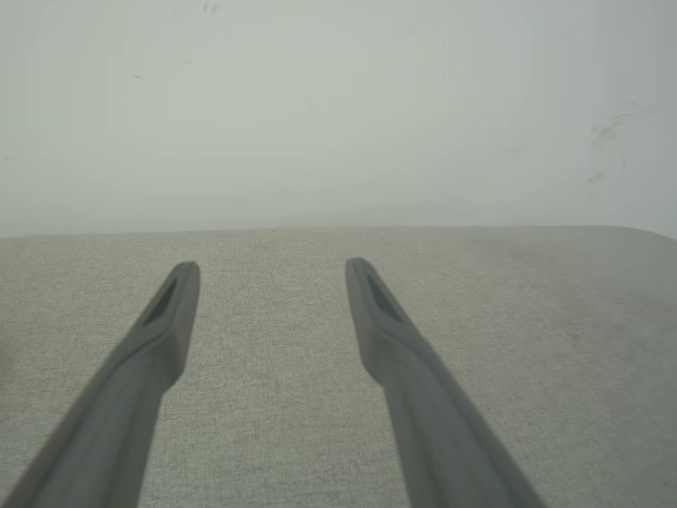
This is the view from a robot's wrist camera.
Distance of the point at column 234, row 63 from the lens?
About 19.9 inches
Please compute the straight-line distance between the point at column 180, row 294 and the point at column 234, row 63.
About 20.5 inches
What's the depth to the point at column 264, row 364?
About 10.3 inches
From this vantage point, how far off is the point at column 491, row 259?
About 17.5 inches
How far is the point at column 223, row 41 beyond the point at column 180, row 294 as seen from the camera?
About 15.9 inches
distance from camera to the point at column 606, row 133?
About 29.5 inches
